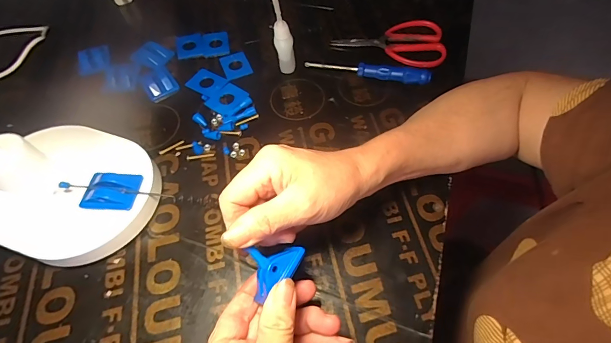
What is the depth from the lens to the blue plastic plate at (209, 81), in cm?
42.7
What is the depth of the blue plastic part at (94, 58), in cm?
43.5
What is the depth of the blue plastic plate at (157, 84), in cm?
41.8
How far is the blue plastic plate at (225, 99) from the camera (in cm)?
41.2
